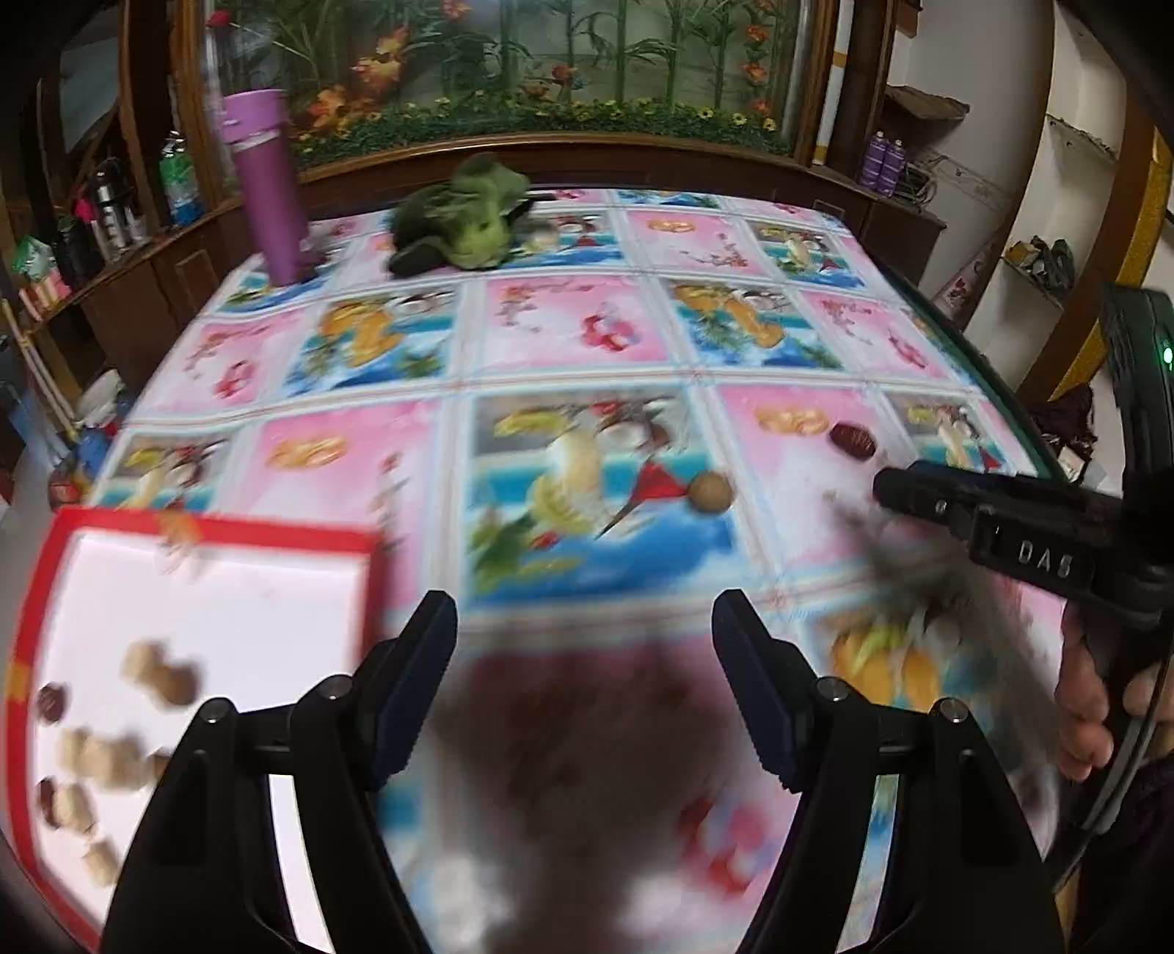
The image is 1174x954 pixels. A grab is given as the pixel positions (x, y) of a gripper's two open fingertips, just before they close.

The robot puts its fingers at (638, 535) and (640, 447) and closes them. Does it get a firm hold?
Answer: No

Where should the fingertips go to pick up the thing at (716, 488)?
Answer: [[705, 464], [712, 528]]

